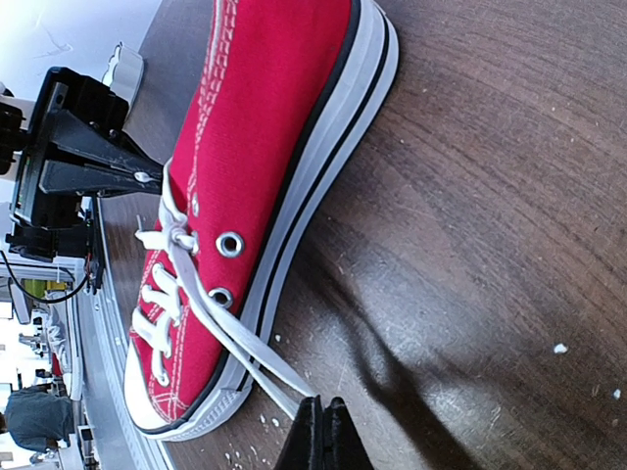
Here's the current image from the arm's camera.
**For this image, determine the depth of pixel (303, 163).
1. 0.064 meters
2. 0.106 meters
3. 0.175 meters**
2

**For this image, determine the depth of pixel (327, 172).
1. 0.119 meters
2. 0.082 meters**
1

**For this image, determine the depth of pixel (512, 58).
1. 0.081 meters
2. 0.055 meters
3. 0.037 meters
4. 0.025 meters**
1

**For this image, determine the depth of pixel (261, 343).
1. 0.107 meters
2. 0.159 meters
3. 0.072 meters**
1

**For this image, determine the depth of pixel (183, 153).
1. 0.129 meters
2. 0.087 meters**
1

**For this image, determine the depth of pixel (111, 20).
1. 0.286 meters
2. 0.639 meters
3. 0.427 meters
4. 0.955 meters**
3

